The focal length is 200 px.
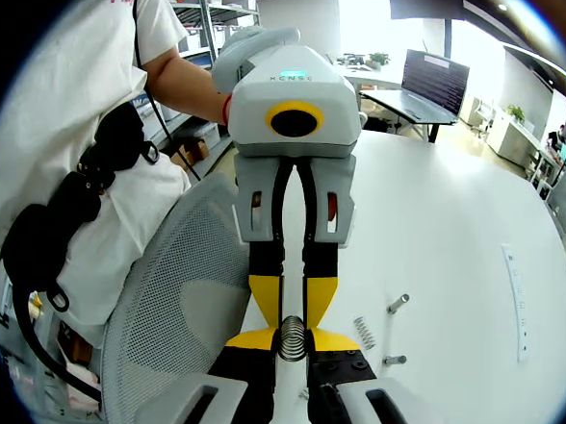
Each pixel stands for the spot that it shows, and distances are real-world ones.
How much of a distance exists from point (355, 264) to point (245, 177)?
260 millimetres

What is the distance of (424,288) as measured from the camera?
0.865ft

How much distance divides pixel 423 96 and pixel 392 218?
0.682m

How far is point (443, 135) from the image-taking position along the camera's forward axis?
217.1cm

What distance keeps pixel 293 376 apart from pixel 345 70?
2505mm

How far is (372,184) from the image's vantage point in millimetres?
445

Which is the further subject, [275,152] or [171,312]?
[171,312]

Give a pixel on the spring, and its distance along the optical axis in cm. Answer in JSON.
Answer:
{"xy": [293, 338], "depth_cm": 9.5}

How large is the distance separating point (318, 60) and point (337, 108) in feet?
0.093

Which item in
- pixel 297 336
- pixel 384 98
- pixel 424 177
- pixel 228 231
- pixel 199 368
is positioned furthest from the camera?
pixel 384 98

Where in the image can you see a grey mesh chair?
(164,306)

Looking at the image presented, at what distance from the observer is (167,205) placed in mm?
251

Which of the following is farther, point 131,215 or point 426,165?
point 426,165

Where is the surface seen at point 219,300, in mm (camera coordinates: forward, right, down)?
(294, -103, 140)

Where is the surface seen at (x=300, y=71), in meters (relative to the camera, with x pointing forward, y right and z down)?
(0.072, 0.007, -0.060)

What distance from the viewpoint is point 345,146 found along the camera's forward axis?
0.107 m

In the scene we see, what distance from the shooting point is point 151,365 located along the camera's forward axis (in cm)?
16.3

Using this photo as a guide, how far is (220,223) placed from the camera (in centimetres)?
32.8

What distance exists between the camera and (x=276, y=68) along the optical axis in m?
0.074
